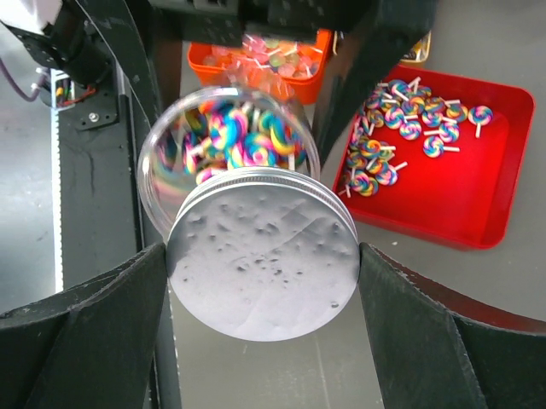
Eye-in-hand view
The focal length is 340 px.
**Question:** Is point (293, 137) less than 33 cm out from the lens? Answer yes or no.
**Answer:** yes

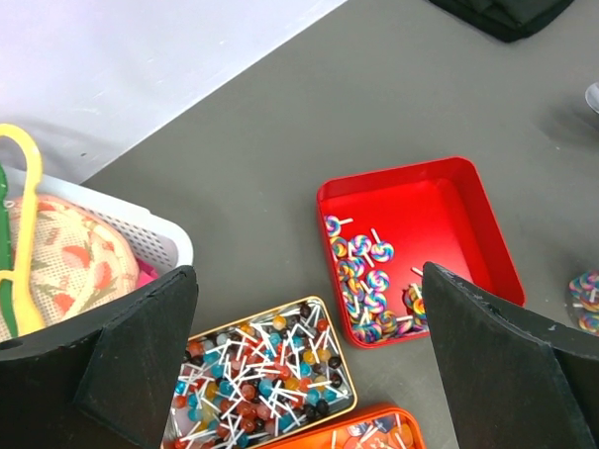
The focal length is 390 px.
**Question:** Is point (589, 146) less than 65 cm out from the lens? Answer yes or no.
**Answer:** yes

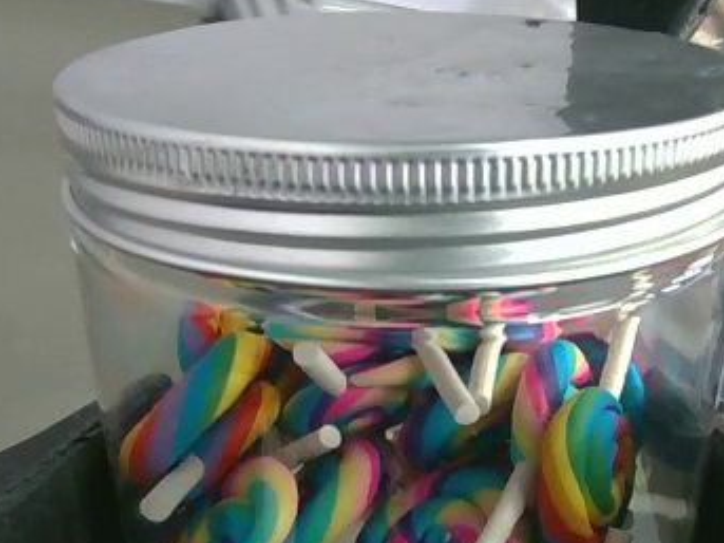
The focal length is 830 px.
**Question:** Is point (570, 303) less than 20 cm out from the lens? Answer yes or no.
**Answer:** yes

